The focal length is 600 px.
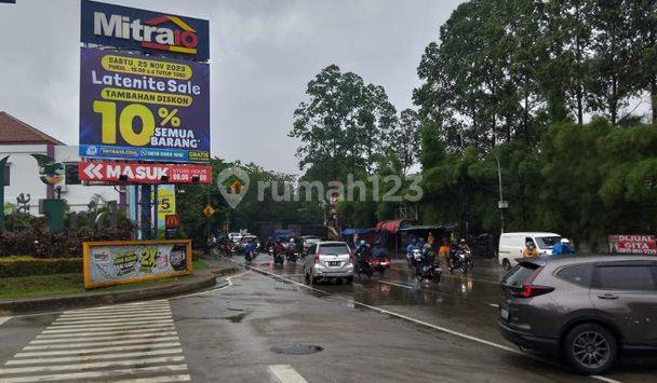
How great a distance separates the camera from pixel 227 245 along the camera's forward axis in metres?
51.2

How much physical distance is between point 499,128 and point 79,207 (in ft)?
125

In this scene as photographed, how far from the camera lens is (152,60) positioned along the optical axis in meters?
25.2

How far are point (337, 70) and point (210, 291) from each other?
49.1 meters

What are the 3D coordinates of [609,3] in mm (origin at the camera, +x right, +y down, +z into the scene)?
(16100, -10759, 34420)

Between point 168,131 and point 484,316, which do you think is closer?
point 484,316

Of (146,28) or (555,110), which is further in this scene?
(555,110)

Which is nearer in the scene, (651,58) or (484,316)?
(484,316)

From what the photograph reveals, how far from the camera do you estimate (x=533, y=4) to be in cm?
3947

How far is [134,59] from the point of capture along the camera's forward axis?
24664mm

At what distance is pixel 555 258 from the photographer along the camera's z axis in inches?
345

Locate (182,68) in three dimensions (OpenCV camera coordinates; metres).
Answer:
(-6.34, -5.33, 25.78)

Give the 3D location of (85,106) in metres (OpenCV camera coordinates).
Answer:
(-9.52, -3.35, 23.34)

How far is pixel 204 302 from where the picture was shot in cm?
1699

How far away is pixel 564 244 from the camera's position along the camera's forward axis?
17549 millimetres

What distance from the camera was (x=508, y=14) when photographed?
4296 cm

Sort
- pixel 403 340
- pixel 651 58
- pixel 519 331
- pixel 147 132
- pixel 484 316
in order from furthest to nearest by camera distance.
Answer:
pixel 651 58
pixel 147 132
pixel 484 316
pixel 403 340
pixel 519 331

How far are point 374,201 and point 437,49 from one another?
594 inches

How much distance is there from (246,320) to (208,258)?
33.2 m

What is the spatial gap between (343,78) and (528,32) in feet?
95.6

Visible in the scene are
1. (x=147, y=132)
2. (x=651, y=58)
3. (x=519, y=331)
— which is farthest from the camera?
(x=651, y=58)

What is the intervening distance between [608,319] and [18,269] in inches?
715

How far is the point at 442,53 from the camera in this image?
50.3 meters
